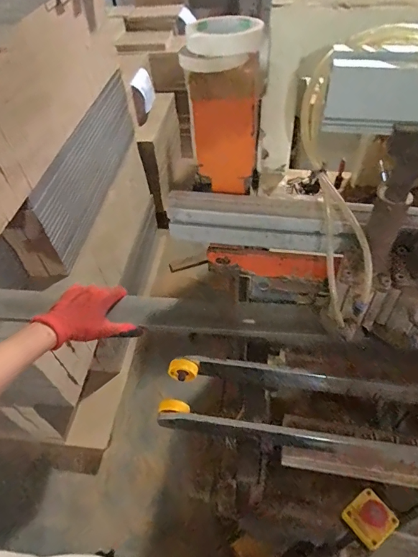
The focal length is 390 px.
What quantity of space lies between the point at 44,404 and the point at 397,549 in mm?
1022

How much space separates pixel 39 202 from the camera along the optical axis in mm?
994

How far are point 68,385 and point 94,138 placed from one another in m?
0.824

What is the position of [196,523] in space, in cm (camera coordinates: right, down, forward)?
(-3.9, 79.7, 125.4)

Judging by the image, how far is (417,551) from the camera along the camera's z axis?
3.098 feet

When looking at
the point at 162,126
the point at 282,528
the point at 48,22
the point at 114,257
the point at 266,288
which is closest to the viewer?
the point at 266,288

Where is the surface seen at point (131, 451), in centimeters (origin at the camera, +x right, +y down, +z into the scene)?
(-29.3, 65.6, 146.1)

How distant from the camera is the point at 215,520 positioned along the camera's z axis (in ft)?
4.092

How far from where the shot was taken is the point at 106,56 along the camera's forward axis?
52.45 inches

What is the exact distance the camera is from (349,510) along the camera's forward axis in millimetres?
669

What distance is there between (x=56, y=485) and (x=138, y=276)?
1.136 metres

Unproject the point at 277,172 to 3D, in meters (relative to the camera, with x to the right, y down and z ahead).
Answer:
(0.105, -0.163, 0.592)

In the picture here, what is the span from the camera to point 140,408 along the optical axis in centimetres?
159.6

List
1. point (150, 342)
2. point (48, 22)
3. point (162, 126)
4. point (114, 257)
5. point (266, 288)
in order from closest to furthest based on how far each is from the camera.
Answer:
point (266, 288)
point (48, 22)
point (114, 257)
point (150, 342)
point (162, 126)

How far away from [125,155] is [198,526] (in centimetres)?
140.0

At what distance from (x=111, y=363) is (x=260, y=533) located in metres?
0.767

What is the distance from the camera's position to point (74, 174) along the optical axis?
1.189m

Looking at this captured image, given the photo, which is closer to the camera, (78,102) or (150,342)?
(78,102)

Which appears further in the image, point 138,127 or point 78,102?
point 138,127

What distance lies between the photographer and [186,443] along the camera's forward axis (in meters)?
1.431

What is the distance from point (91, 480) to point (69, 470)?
8.9cm

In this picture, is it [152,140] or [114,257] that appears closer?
[114,257]

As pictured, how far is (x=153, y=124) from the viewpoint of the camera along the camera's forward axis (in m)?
2.060
